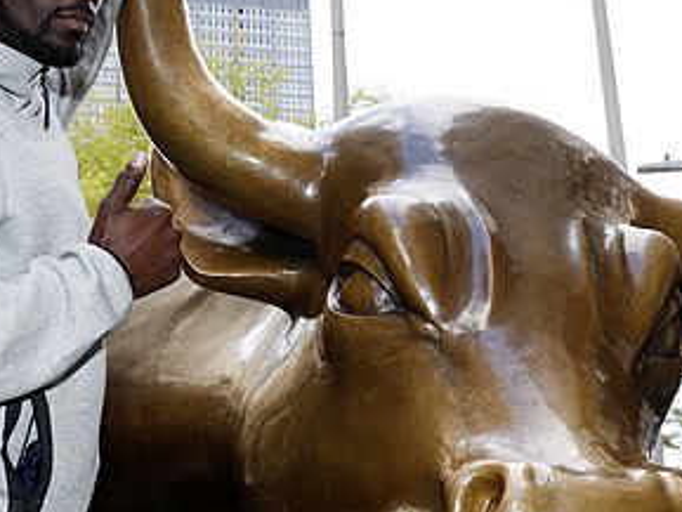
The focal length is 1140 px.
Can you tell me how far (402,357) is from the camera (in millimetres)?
2114

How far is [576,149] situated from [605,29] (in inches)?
521

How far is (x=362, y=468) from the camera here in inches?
82.4

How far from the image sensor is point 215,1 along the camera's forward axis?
28.5 meters

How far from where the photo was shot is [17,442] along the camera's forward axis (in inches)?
81.6

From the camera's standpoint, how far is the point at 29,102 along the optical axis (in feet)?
8.06

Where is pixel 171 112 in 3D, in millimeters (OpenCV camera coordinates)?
(-364, -311, 2560)

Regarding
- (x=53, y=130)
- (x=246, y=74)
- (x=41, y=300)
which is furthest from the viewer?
(x=246, y=74)

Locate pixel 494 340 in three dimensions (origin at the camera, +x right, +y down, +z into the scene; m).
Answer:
(0.28, 0.15, 2.05)

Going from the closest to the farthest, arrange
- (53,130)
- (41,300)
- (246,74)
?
(41,300)
(53,130)
(246,74)

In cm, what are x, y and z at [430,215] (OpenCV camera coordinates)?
(17, -8, 216)

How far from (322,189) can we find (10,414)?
82 centimetres

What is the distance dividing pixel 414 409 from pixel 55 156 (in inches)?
36.9

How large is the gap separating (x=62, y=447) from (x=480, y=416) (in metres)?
0.78

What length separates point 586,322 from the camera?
6.91 ft

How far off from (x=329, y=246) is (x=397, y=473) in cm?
62

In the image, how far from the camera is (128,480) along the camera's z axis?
2876 millimetres

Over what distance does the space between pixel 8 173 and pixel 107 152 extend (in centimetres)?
2057

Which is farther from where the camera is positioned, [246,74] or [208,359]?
[246,74]

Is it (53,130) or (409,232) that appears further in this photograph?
(53,130)

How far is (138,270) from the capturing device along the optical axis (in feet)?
7.06

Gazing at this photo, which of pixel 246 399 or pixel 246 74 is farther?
pixel 246 74

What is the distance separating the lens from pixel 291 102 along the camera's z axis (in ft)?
88.2
